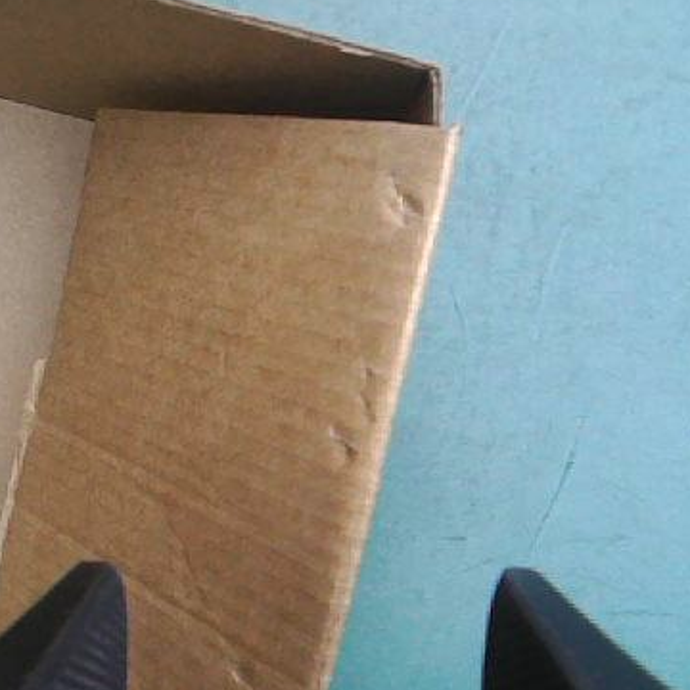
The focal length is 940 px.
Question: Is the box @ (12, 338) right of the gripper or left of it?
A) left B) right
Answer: A) left

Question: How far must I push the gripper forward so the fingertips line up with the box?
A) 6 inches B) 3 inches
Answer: A) 6 inches

